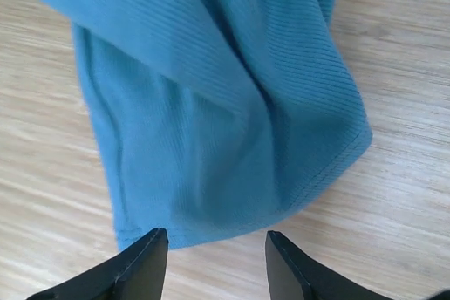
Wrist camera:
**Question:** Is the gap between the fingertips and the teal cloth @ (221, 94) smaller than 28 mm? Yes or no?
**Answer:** No.

